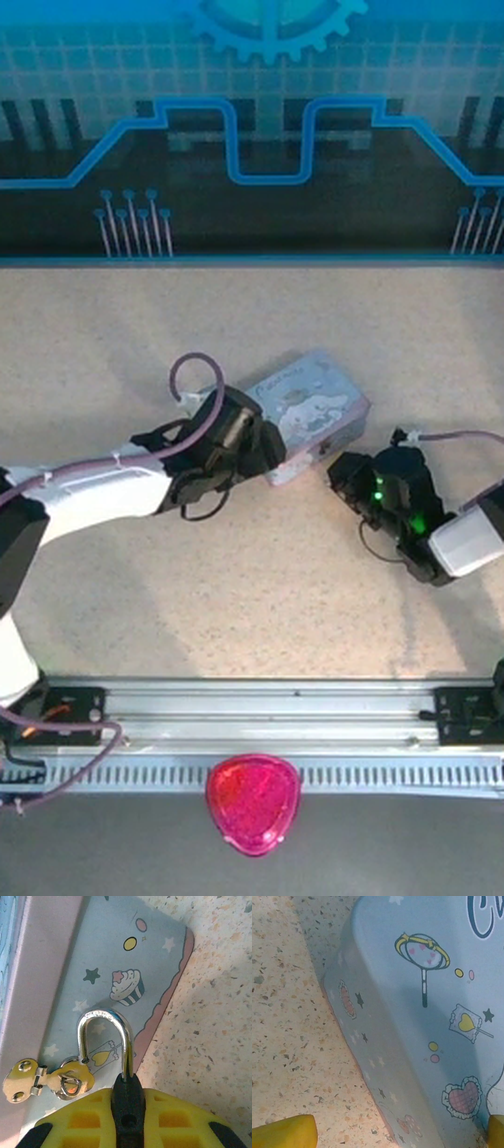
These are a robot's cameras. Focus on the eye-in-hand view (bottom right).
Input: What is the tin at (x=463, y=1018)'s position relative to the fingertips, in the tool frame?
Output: Right 0.9 in, then up 1.6 in, then forward 0.6 in
